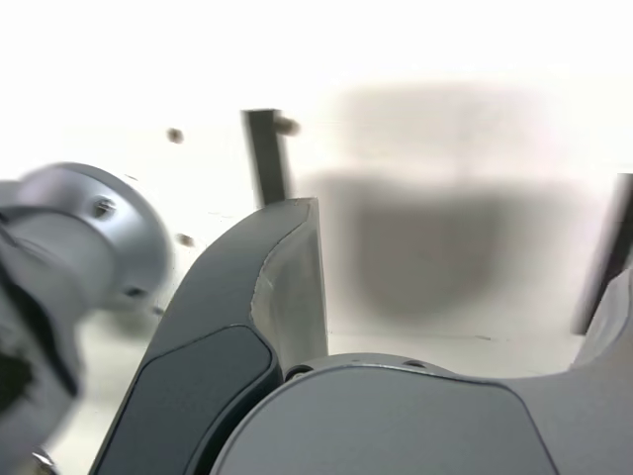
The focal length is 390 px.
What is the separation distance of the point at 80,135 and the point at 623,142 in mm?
283

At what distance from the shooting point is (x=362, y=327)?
0.854ft

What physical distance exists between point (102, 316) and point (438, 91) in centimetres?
27.5

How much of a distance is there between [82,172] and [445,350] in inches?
9.96

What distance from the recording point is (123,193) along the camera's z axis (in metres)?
0.22

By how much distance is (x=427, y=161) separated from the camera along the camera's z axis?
19.9 cm

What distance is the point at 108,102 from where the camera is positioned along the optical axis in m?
0.21

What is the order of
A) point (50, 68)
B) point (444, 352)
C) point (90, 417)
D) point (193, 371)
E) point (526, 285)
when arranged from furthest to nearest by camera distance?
point (90, 417)
point (444, 352)
point (526, 285)
point (50, 68)
point (193, 371)

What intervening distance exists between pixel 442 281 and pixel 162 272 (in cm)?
17.8

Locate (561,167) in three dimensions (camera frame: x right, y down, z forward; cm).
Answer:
(12.4, -3.5, 19.2)

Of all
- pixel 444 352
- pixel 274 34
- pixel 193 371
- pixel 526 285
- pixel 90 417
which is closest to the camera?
pixel 193 371

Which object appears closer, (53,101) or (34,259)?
(34,259)

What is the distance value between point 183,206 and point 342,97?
113 mm

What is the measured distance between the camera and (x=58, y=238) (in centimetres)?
20.3

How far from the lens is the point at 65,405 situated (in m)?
0.20

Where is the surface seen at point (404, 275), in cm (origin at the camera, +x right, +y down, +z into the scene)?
(5.5, 2.3, 23.5)

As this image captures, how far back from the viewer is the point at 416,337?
0.26 meters

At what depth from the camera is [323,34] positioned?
176mm

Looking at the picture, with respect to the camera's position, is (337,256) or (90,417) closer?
(337,256)

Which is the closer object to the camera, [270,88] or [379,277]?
[270,88]

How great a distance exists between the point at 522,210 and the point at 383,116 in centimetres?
9.1

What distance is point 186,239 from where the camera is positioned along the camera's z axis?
24.4cm

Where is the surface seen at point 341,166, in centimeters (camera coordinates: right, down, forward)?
(1.5, -3.8, 20.7)
